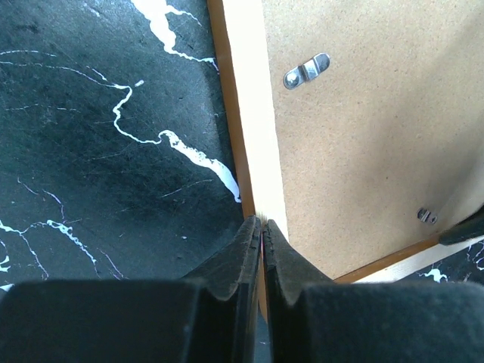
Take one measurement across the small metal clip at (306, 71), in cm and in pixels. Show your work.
Real size ≈ 2.4 cm
Endpoints: (284, 85), (329, 58)
Apparent size = √((329 − 284)² + (85 − 58)²) = 52 px
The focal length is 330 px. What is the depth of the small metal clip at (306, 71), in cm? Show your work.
Distance from the camera = focal length × real size / apparent size = 330 × 2.4 / 52 = 15.2 cm
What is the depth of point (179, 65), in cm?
13.1
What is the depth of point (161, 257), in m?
0.157
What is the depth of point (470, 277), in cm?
28.6
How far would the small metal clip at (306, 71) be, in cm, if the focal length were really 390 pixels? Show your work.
Distance from the camera = focal length × real size / apparent size = 390 × 2.4 / 52 = 18.0 cm
